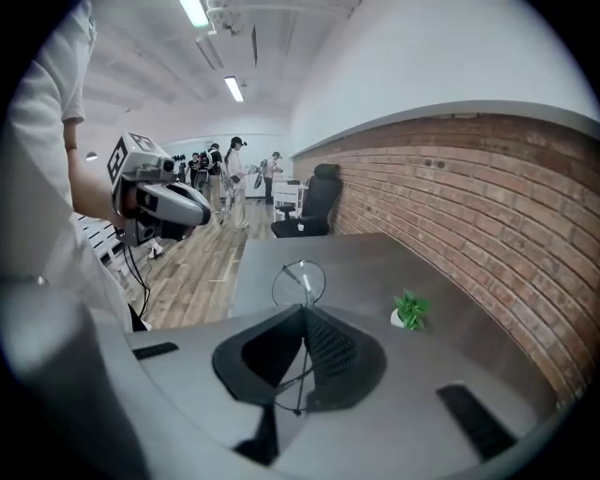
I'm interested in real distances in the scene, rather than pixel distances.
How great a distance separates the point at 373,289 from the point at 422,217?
1.627 feet

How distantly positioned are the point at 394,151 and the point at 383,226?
1.599 feet

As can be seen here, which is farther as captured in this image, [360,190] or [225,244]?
[225,244]

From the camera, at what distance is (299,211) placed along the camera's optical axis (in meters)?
2.144

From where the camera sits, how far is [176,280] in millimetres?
1205

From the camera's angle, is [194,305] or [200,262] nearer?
[194,305]

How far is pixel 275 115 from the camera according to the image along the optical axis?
357.0 cm

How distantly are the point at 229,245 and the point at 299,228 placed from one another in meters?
1.188

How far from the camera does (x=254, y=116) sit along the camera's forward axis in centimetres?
348.2

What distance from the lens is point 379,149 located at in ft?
2.749

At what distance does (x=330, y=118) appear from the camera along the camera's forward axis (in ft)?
3.999

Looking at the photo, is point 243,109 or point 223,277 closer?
point 223,277

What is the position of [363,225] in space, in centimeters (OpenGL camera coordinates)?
(47.6, 7.5, -109.0)

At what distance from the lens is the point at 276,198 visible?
6.605 feet

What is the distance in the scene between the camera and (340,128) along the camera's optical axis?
3.457 ft

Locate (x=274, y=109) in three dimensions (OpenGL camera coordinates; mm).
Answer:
(-931, 3872, -3454)

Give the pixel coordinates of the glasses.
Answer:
[300,280]

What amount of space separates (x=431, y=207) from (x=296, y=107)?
4.021 metres
